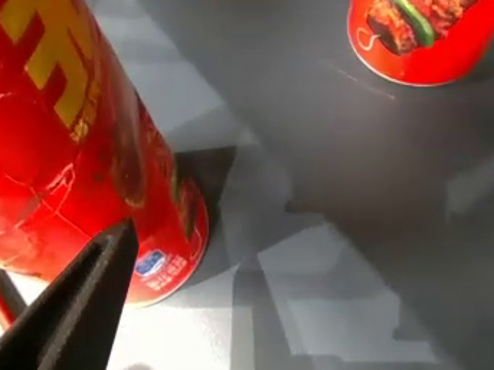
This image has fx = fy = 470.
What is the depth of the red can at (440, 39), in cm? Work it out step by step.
True size ≈ 6.2 cm
Edge pixels: (350, 39), (490, 39)
Size in pixels = 490 − 350 = 140 px
Distance = focal length × true size ÷ size in pixels = 470 × 6.2 ÷ 140 = 20.8 cm
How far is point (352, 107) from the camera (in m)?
0.224
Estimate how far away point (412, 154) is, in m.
0.215
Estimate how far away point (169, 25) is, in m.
0.247
